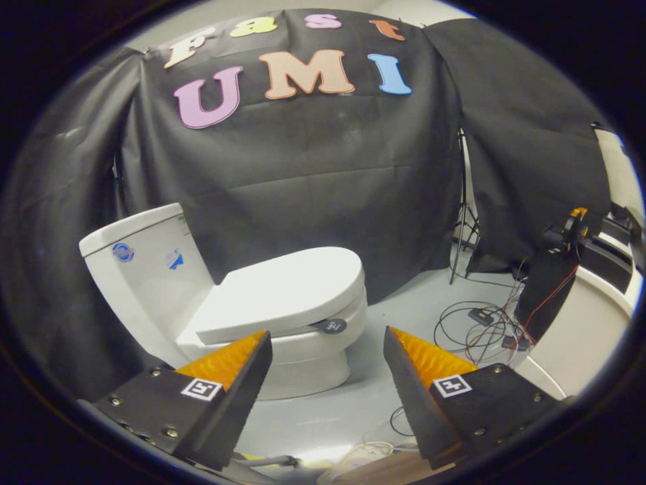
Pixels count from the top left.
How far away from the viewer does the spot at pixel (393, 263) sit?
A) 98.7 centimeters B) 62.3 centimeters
A
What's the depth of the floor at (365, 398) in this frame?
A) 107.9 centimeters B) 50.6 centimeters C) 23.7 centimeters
B
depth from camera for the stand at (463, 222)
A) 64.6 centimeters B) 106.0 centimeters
B
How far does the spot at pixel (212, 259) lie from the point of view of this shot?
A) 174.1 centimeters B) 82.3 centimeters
B
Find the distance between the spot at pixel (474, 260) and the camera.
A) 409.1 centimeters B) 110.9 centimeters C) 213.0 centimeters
B
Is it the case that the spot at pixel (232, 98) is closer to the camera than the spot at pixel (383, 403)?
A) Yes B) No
B
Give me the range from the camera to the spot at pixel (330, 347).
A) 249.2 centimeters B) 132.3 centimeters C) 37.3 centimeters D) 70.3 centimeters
C
